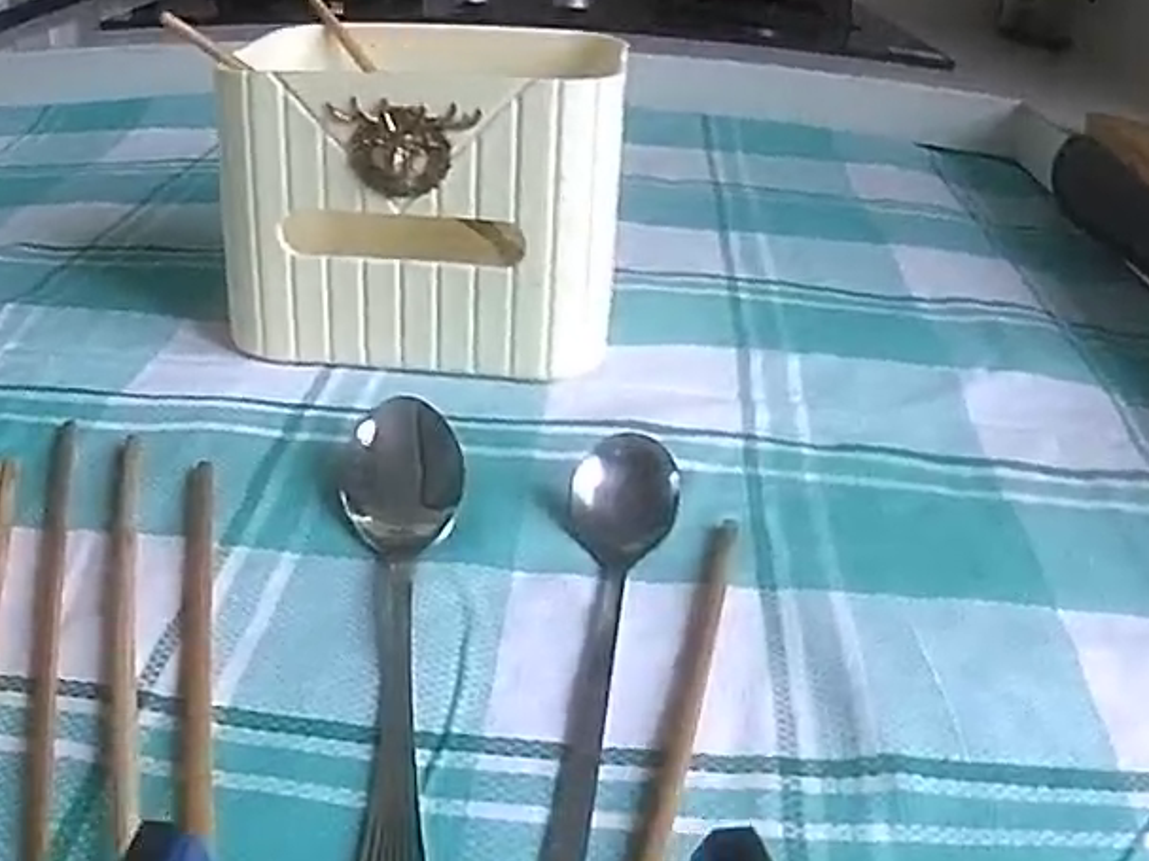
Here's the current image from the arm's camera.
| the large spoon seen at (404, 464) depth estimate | 383 millimetres |
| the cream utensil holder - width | 157 millimetres |
